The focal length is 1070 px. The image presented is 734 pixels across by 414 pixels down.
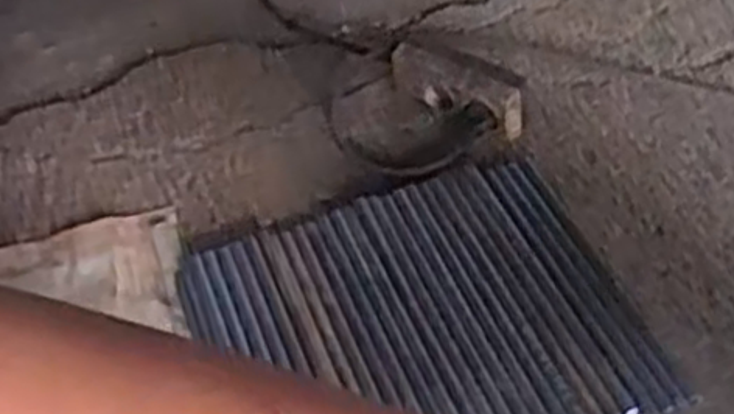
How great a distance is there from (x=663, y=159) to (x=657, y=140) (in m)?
0.024

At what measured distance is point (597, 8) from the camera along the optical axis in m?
1.126

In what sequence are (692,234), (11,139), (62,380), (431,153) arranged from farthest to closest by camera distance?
(11,139), (431,153), (692,234), (62,380)

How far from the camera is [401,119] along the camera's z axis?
1.037 m

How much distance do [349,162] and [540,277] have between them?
0.246m

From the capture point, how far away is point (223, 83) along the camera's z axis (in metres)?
1.125

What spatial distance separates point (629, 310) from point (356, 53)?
0.381 metres

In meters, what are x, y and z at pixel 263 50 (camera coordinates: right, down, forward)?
(-0.107, -0.164, 1.144)

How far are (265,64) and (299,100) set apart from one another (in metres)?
0.080

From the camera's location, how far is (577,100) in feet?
3.364

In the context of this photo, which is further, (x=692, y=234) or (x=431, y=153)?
(x=431, y=153)

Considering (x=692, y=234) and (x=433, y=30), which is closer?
(x=692, y=234)

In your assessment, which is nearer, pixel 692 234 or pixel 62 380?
pixel 62 380

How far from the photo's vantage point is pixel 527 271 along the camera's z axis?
2.908 ft

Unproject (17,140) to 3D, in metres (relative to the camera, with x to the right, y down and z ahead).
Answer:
(-0.353, -0.067, 1.131)

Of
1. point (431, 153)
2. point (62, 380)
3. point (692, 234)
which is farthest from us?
point (431, 153)

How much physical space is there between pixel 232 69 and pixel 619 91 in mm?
400

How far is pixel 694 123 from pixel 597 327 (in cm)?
25.4

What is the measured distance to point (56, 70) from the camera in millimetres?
1175

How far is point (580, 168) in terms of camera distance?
95.6 cm

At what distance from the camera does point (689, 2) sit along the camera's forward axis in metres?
1.123

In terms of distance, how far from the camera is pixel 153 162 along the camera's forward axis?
3.509ft

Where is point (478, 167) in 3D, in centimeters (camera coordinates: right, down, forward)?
(10.2, -3.6, 98.0)
